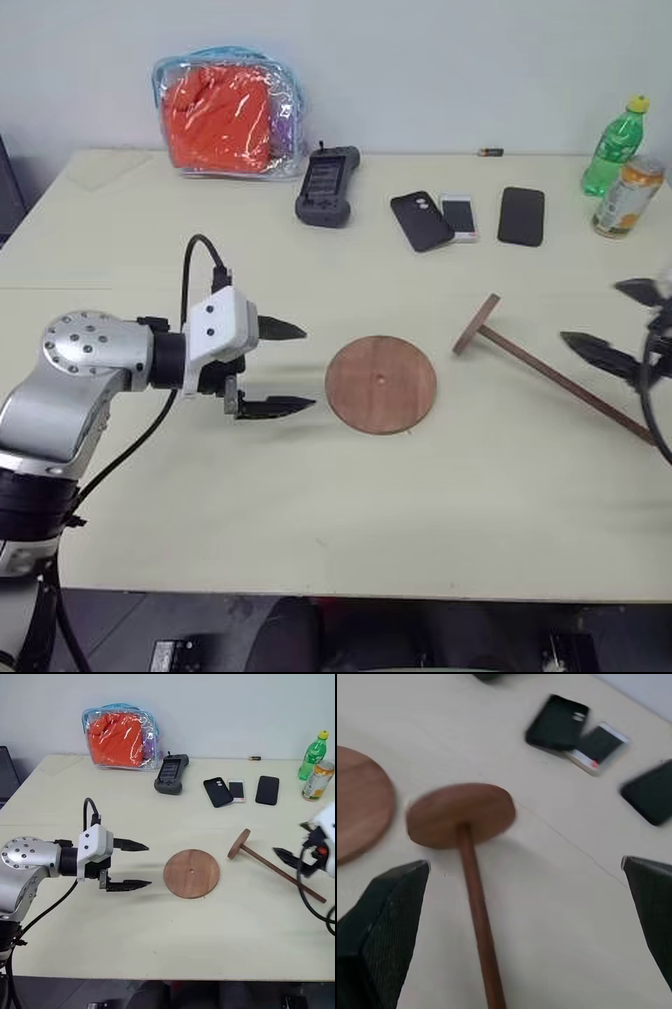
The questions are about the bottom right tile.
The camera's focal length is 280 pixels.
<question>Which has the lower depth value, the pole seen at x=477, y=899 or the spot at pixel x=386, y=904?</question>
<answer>The spot at pixel x=386, y=904.</answer>
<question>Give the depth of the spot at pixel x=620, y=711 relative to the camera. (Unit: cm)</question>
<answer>Around 51.0 centimetres.</answer>
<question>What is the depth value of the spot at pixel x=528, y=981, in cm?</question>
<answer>Around 21.6 centimetres.</answer>
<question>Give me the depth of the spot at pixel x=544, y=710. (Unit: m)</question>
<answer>Around 0.439 metres.</answer>
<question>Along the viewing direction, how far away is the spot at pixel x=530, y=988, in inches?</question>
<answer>Around 8.4 inches.</answer>
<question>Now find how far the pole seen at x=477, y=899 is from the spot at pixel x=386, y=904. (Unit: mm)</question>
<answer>Around 142 millimetres.</answer>
